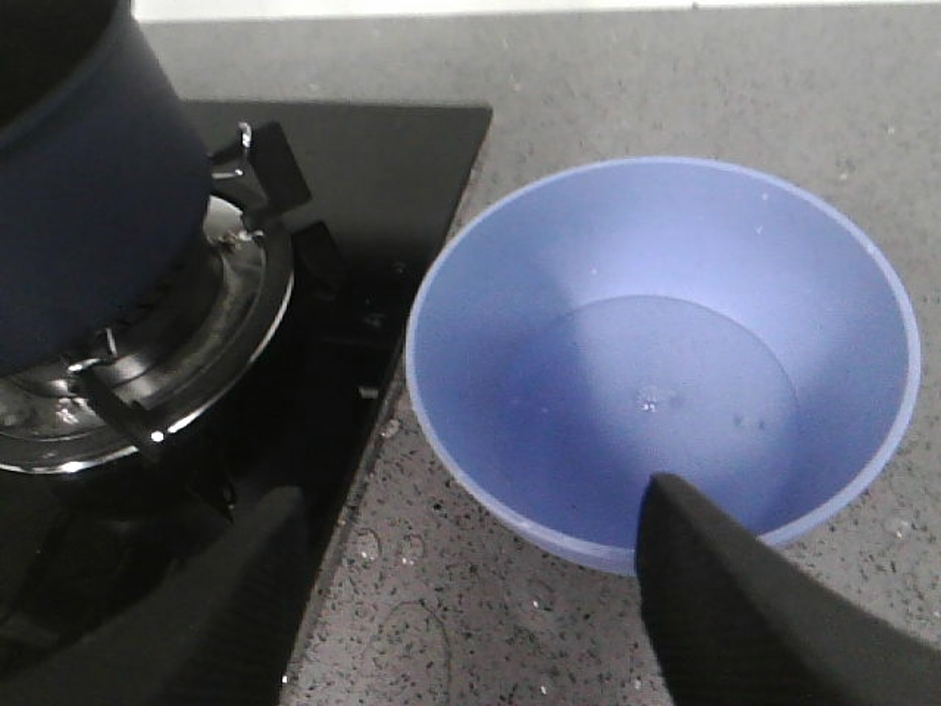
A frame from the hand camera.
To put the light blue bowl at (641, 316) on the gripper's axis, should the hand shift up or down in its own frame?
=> Move the gripper down.
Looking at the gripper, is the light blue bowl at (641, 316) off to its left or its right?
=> Right, no doubt.
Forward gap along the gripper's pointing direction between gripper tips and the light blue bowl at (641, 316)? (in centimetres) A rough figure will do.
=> About 17 cm, forward only.
